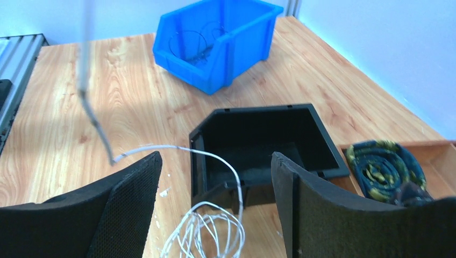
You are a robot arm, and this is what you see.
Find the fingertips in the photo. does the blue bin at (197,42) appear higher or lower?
The blue bin at (197,42) is higher in the photo.
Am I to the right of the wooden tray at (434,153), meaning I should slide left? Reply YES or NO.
NO
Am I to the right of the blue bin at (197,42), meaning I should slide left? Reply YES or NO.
YES
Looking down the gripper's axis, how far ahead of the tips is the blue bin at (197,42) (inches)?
The blue bin at (197,42) is 16 in ahead.
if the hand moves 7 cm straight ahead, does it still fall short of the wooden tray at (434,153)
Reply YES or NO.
YES
